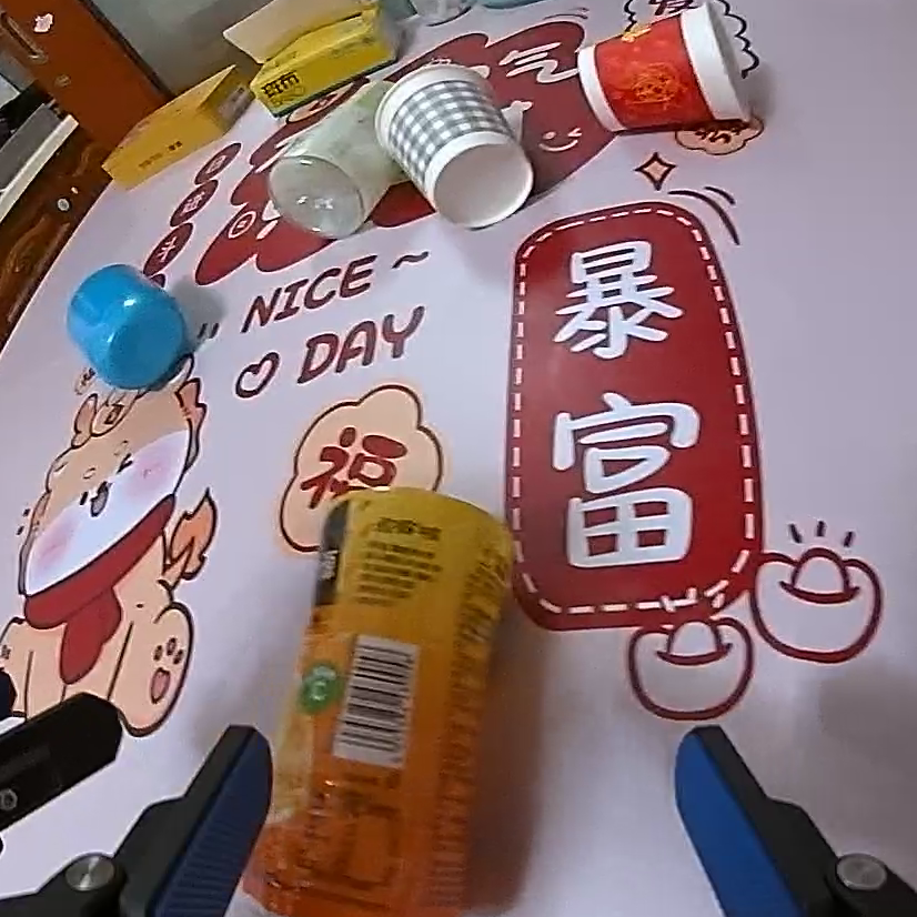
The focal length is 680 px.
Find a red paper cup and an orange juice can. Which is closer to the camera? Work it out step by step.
Red paper cup: at (671, 73), depth ≈ 26.0 cm
Orange juice can: at (362, 845), depth ≈ 15.4 cm
Comparison: 15.4 < 26.0
Closer: orange juice can
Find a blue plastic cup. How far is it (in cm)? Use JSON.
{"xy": [128, 323], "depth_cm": 35.1}
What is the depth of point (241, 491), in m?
0.312
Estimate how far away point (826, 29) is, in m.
0.303
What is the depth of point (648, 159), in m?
0.301
